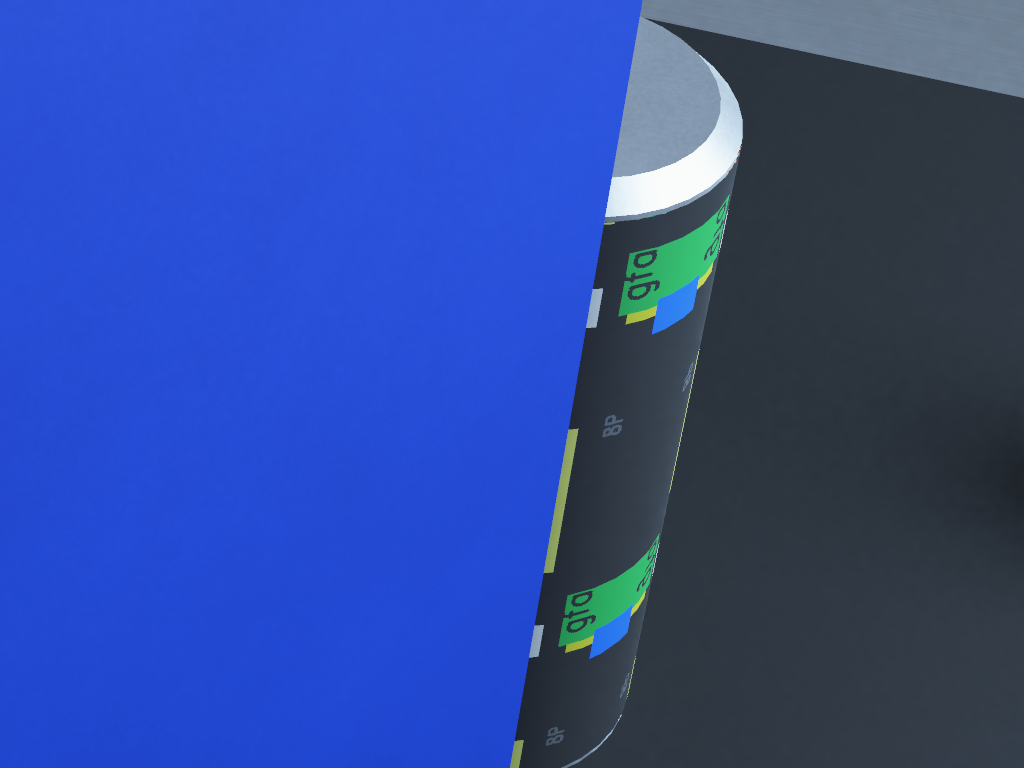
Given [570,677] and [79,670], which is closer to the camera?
[79,670]

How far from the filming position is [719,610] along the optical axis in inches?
22.47

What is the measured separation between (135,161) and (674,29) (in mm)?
409

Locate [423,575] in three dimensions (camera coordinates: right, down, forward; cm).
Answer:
(-1.2, 2.6, 41.1)

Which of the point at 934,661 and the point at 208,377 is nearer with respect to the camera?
the point at 208,377

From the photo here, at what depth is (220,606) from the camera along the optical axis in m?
0.374

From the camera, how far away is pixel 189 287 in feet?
1.088

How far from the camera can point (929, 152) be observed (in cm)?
68.5

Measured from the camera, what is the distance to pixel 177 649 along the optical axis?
1.218 feet

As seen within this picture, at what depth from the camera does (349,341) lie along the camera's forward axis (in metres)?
0.364

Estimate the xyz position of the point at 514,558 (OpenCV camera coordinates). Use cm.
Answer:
(0.0, 2.5, 43.0)

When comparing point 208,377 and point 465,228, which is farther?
point 465,228

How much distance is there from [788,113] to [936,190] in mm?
39

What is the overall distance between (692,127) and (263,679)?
0.379ft

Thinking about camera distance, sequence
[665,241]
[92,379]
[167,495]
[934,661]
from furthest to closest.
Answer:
[934,661] > [665,241] > [167,495] > [92,379]

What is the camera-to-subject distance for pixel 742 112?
68.8 centimetres

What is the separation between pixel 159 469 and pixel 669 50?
0.152 metres

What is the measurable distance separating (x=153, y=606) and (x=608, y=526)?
143 mm

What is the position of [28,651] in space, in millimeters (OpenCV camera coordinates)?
(-55, 30, 346)

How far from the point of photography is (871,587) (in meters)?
0.580

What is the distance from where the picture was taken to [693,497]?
593 millimetres

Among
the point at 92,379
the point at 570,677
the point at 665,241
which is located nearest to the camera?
the point at 92,379
